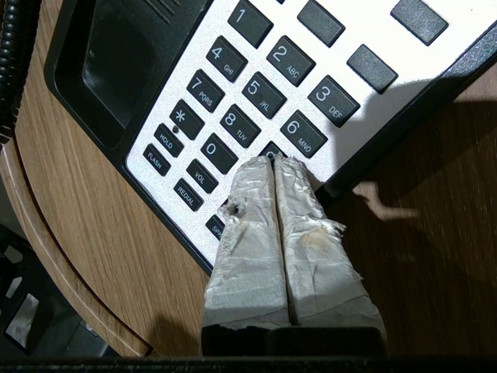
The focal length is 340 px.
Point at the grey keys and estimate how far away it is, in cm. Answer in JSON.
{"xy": [252, 92], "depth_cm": 12.0}
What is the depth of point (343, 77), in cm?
10.6
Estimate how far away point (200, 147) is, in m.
0.14
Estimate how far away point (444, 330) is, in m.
0.15
